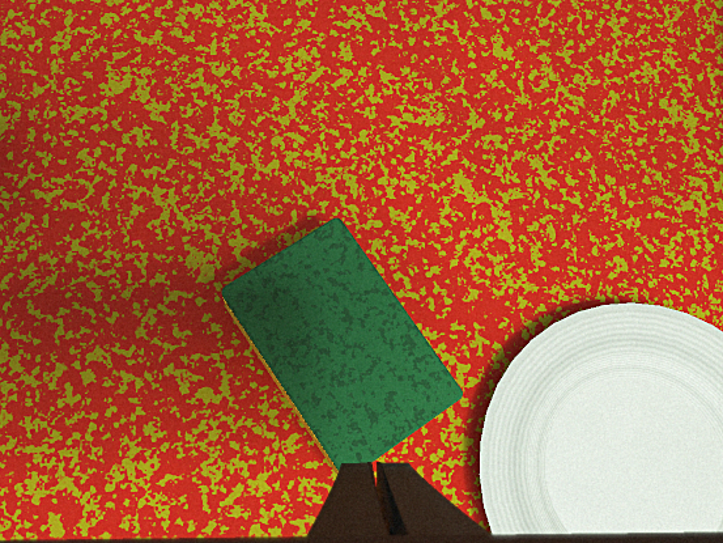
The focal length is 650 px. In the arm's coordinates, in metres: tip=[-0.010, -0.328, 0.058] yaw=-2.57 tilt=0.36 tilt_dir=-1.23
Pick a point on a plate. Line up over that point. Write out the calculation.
Plate: pixel (642, 432)
Going straight down, the gripper lands at: (324, 462)
Offset right in the image ≈ 0.152 m
Offset up in the image ≈ 0.013 m
Image right, in the arm's axes = (cos(yaw), sin(yaw)) = (cos(-2.57), sin(-2.57)) = (-0.841, -0.541)
Image up, in the arm's axes = (-sin(yaw), cos(yaw)) = (0.541, -0.841)
Move = offset right · image right + offset up · image up = 0.152 · (-0.841, -0.541) + 0.013 · (0.541, -0.841) = (-0.121, -0.093) m
New position = tip + move = (-0.010, -0.328) + (-0.121, -0.093) = (-0.131, -0.421) m
Distance to move = √((-0.121)² + (-0.093)²) = 0.153 m
Lined up before the move (within 0.02 m)? 0.153 ≥ 0.02, so no
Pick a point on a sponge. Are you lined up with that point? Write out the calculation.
Sponge: pixel (340, 346)
Going straight down, the gripper lands at: (324, 462)
Offset right in the image ≈ 0.004 m
Offset up in the image ≈ 0.049 m
Image right, in the arm's axes = (cos(yaw), sin(yaw)) = (cos(-2.57), sin(-2.57)) = (-0.841, -0.541)
Image up, in the arm's axes = (-sin(yaw), cos(yaw)) = (0.541, -0.841)
Move = offset right · image right + offset up · image up = 0.004 · (-0.841, -0.541) + 0.049 · (0.541, -0.841) = (0.023, -0.043) m
New position = tip + move = (-0.010, -0.328) + (0.023, -0.043) = (0.013, -0.371) m
Distance to move = √(0.023² + (-0.043)²) = 0.049 m
Lined up (within 0.02 m)? 0.049 ≥ 0.02, so no
